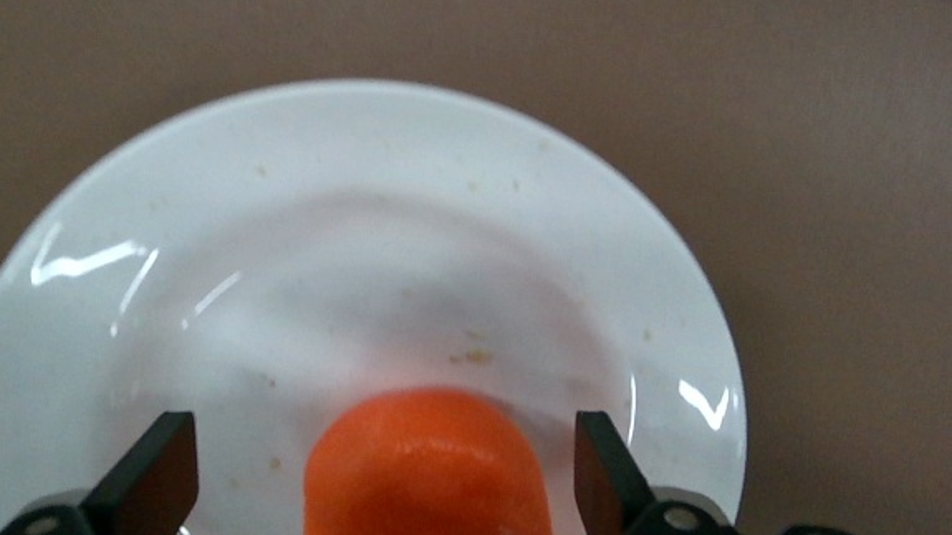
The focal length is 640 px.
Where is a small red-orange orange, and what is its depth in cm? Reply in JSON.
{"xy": [426, 474], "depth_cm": 16.3}
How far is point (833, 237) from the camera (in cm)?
21.4
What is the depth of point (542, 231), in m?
0.180
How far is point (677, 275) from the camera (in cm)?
17.9
